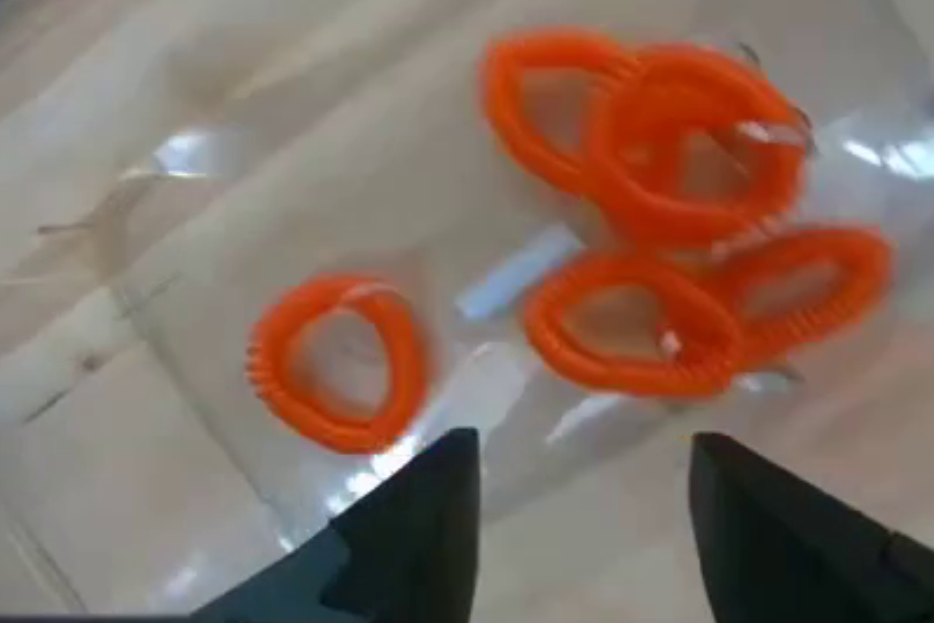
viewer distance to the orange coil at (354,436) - 21.9 centimeters.
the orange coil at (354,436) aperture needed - 5.0 centimeters.
